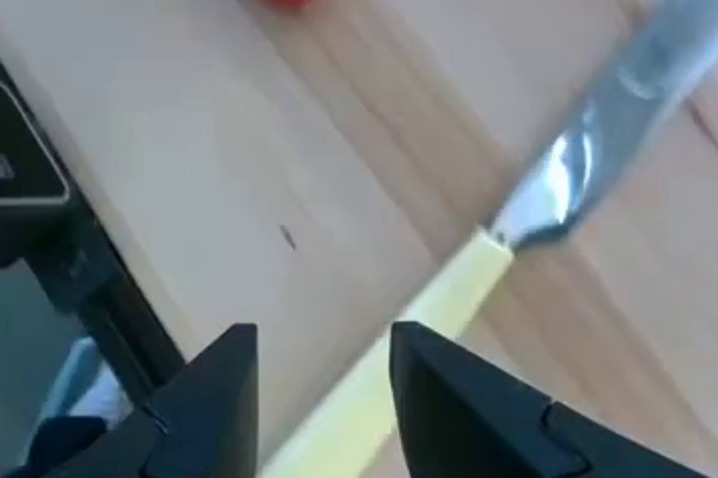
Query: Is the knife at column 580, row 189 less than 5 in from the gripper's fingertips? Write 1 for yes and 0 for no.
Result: 1
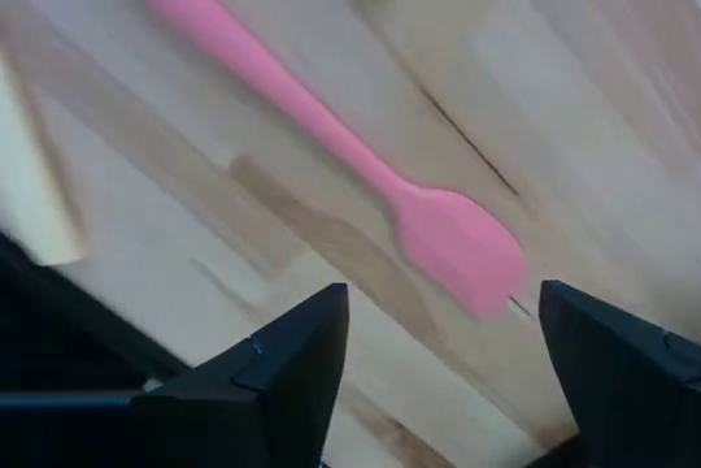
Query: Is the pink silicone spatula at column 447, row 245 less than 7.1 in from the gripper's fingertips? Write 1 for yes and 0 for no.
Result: 1
